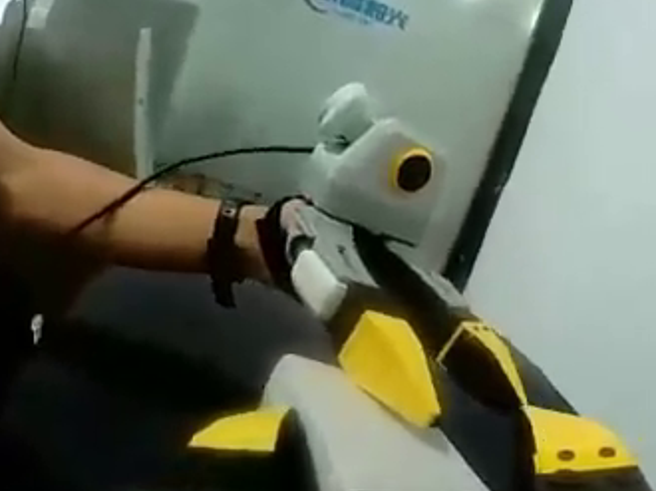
When you look at this photo, can you tell me which of the two, pixel [641, 92] or pixel [315, 289], is positioned farther away from the camera that took it? Reply in plain English.
=> Pixel [641, 92] is the farther one.
depth from camera for pixel [120, 269]
I need it in m. Reply in plain English.
=> Roughly 0.536 m.
From where this photo was taken, how far away is pixel [66, 104], in m? Reply in plain English.
=> Roughly 0.806 m.
How far apart are pixel [364, 334] and pixel [641, 92] in real space, point to point, in m? Reply in plain English.
=> Best guess: 0.682 m.
